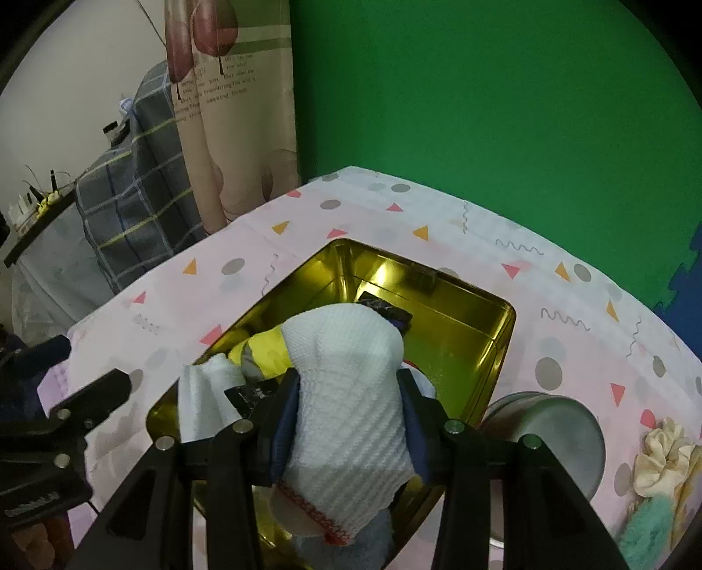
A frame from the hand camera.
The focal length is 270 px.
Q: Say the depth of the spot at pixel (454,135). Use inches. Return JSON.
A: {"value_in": 12.8}
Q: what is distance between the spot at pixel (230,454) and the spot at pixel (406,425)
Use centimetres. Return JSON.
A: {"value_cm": 6.0}
